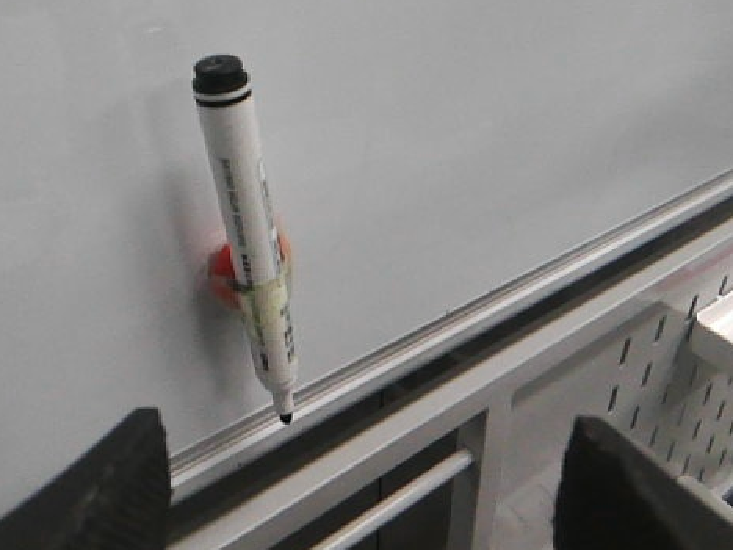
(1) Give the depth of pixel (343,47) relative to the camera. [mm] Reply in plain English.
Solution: From the viewpoint of this photo, pixel (343,47) is 247 mm away.
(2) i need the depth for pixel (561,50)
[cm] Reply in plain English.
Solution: The range from the camera to pixel (561,50) is 32.0 cm.
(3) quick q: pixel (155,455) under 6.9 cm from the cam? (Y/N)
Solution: N
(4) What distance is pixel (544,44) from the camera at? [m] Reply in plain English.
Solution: The distance between the lens and pixel (544,44) is 0.312 m.
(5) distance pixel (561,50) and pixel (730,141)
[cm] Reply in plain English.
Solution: distance from pixel (561,50) to pixel (730,141) is roughly 20.2 cm
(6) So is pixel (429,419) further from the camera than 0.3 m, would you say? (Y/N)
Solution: Y
